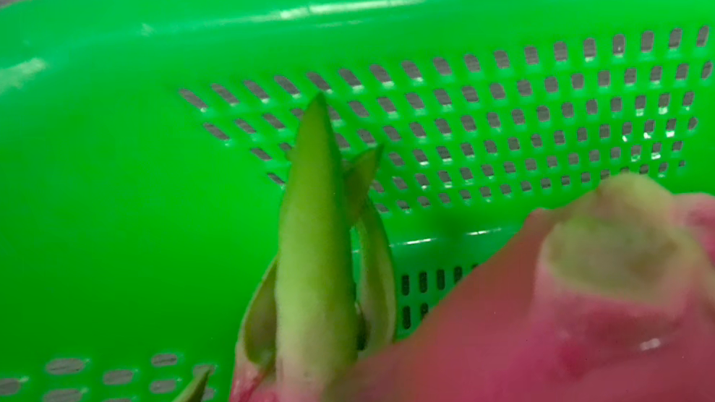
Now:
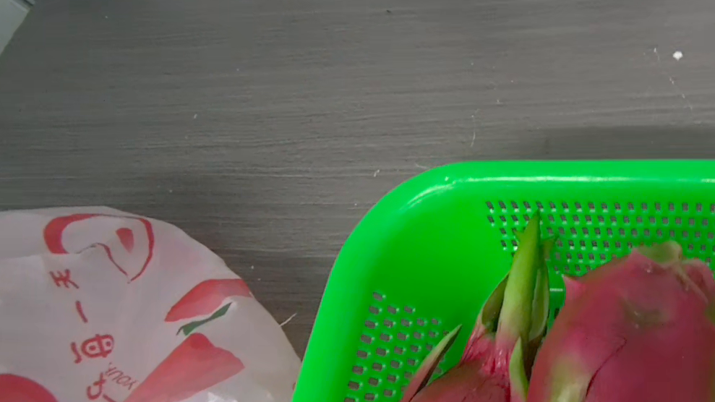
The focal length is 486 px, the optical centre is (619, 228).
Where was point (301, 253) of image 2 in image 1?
out of view
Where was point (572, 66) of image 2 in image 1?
out of view
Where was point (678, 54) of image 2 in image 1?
out of view
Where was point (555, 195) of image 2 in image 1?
[347, 51]
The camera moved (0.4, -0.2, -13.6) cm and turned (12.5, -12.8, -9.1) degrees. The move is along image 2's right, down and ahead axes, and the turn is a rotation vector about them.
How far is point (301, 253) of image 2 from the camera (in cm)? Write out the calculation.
In image 1: out of view, so can't triangulate
Depth ≈ 37.4 cm
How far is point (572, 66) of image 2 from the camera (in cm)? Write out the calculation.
In image 1: out of view, so can't triangulate
Depth ≈ 41.5 cm
